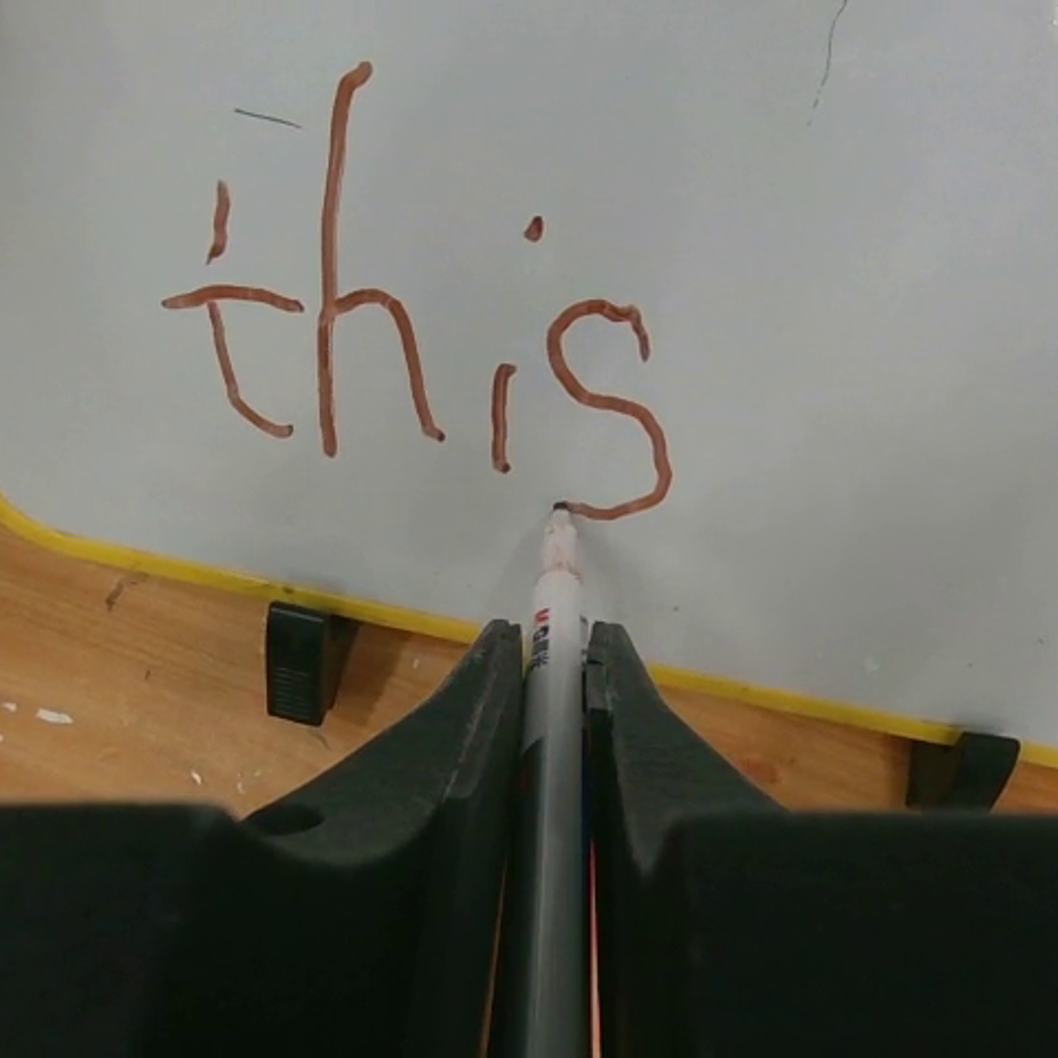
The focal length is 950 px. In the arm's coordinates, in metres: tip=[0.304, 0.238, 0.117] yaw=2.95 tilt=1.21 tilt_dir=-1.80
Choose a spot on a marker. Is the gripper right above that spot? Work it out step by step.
Marker: pixel (545, 1008)
Going straight down, the gripper lands at: (540, 728)
Gap right in the image ≈ -0.005 m
Gap up in the image ≈ -0.045 m
Image right, in the arm's axes = (cos(yaw), sin(yaw)) = (cos(2.95), sin(2.95)) = (-0.982, 0.190)
Image up, in the arm's axes = (-sin(yaw), cos(yaw)) = (-0.190, -0.982)
Move = gap right * image right + gap up * image up = -0.005 * (-0.982, 0.190) + (-0.045) * (-0.190, -0.982) = (0.013, 0.043) m
Goal = tip + move = (0.304, 0.238) + (0.013, 0.043) = (0.317, 0.281) m
Distance to move = sqrt(0.013^2 + 0.043^2) = 0.045 m
Lined up (within 0.02 m)? 0.045 >= 0.02, so no
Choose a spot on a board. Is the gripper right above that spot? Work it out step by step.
Board: pixel (992, 314)
Going straight down, the gripper lands at: (540, 728)
Gap right in the image ≈ 0.073 m
Gap up in the image ≈ 0.058 m
Image right, in the arm's axes = (cos(yaw), sin(yaw)) = (cos(2.95), sin(2.95)) = (-0.982, 0.190)
Image up, in the arm's axes = (-sin(yaw), cos(yaw)) = (-0.190, -0.982)
Move = gap right * image right + gap up * image up = 0.073 * (-0.982, 0.190) + 0.058 * (-0.190, -0.982) = (-0.083, -0.043) m
Goal = tip + move = (0.304, 0.238) + (-0.083, -0.043) = (0.221, 0.195) m
Distance to move = sqrt((-0.083)^2 + (-0.043)^2) = 0.093 m
Lined up (within 0.02 m)? 0.093 >= 0.02, so no
